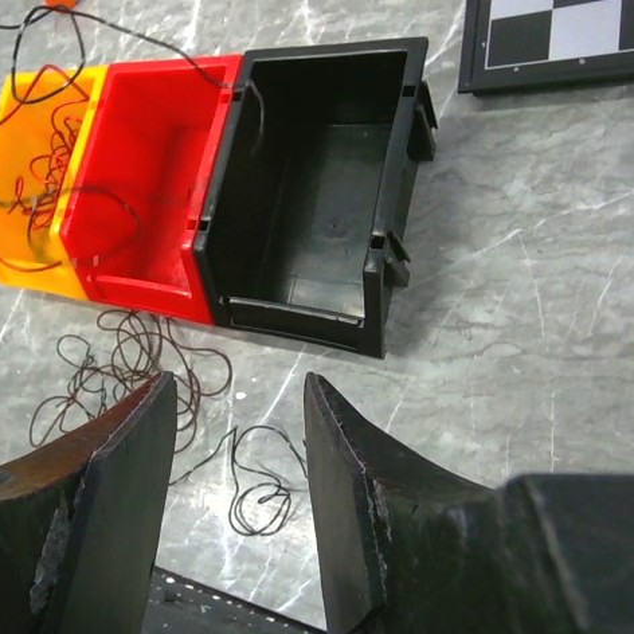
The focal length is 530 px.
(1) To slide the yellow bin near 22,140 to the horizontal centre of the photo, which way should it move, right or left?
Solution: Right
(2) Suppose the right side of the image were blacked out. Would the red box near 159,121 be hidden?
Solution: No
